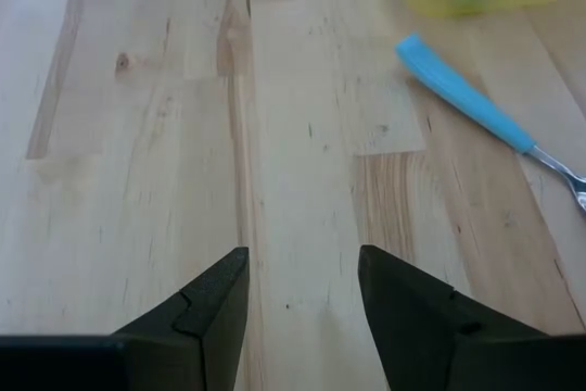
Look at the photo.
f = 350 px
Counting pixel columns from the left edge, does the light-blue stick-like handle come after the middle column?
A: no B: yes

B

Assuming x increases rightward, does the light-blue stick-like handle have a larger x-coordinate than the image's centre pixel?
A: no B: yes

B

